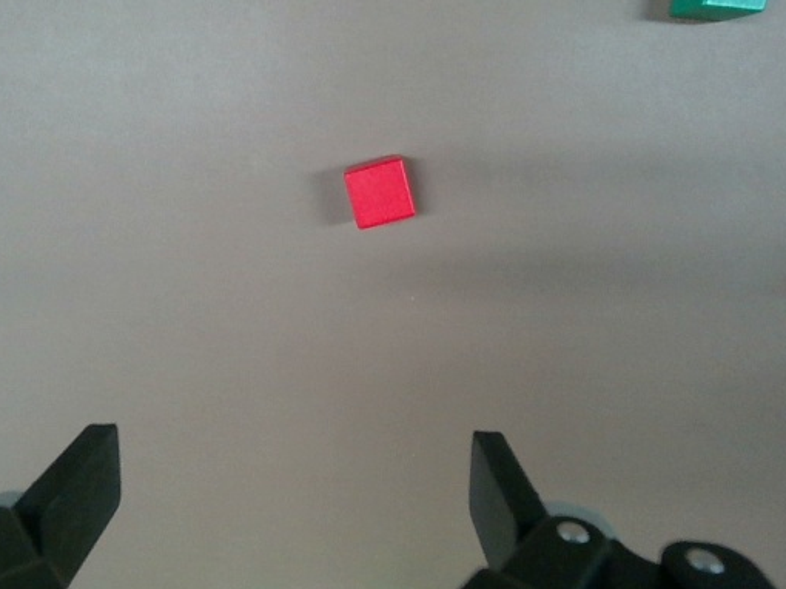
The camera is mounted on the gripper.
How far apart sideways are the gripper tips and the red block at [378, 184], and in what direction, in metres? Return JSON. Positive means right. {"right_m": 0.047}
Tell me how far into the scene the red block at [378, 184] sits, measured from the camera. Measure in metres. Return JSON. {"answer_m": 0.494}
